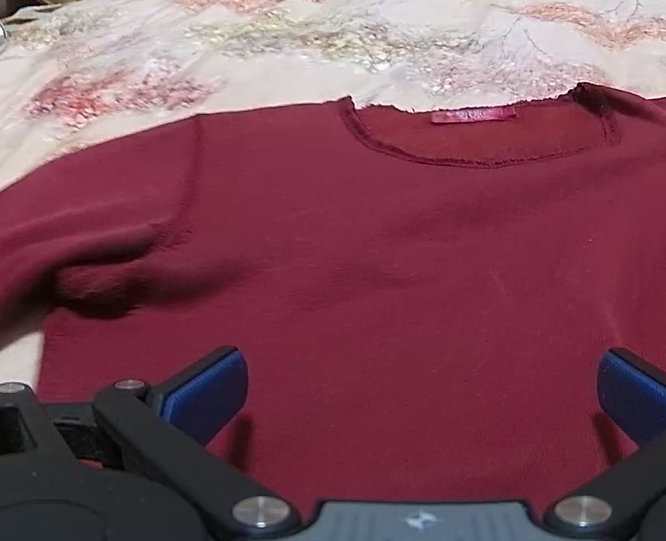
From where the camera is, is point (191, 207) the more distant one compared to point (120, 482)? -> Yes.
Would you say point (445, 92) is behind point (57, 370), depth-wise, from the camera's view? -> Yes.
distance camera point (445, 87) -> 38.9 centimeters.
